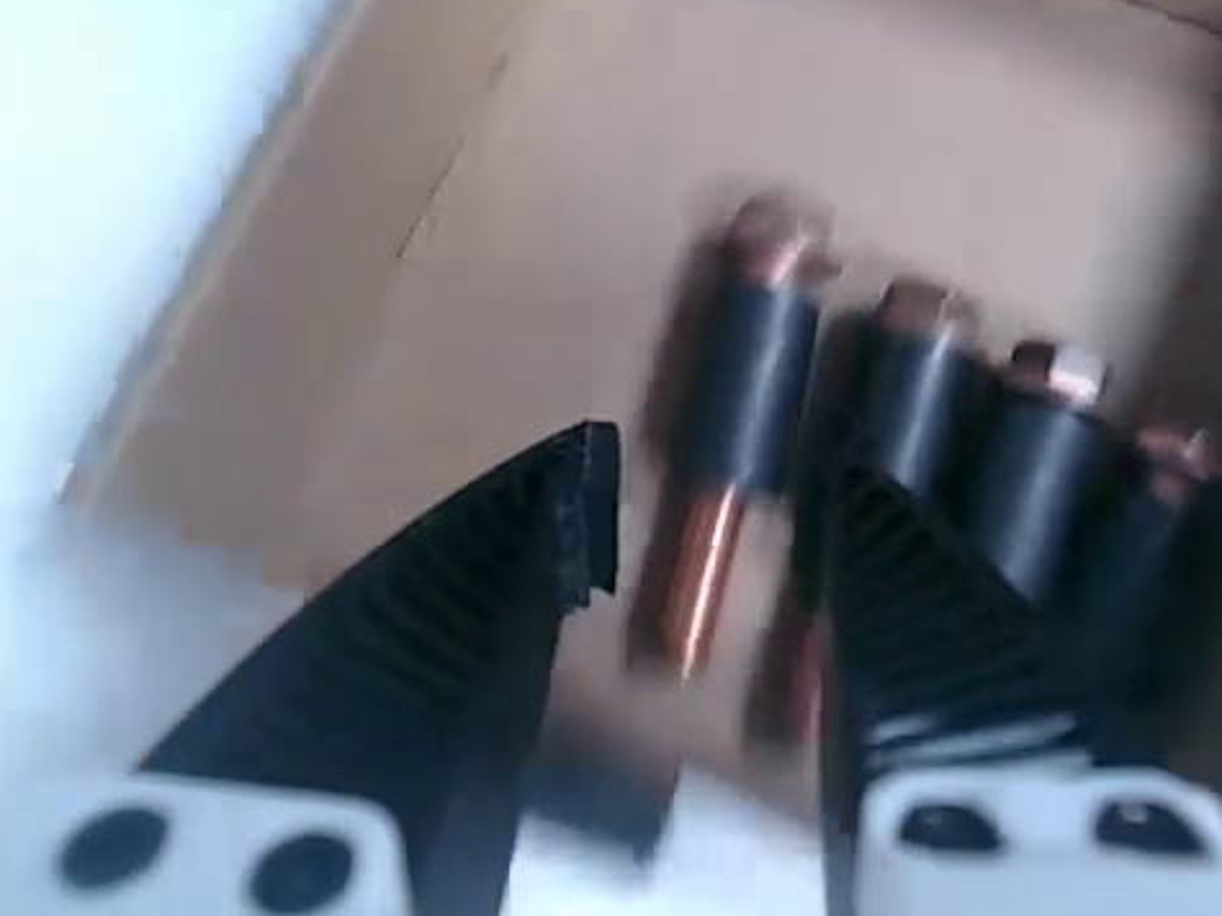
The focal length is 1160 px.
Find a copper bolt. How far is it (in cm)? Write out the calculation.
Pixel: (711, 536)
Edges: (677, 668), (722, 489)
Apparent size = √((722 - 677)² + (668 - 489)²) = 185 px
True size ≈ 2.7 cm
Depth = focal length · true size / apparent size = 1160 · 2.7 / 185 = 16.9 cm
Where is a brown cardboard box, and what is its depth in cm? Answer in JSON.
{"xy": [1122, 47], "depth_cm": 20.4}
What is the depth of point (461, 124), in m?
0.201
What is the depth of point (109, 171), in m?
0.206
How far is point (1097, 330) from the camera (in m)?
0.191
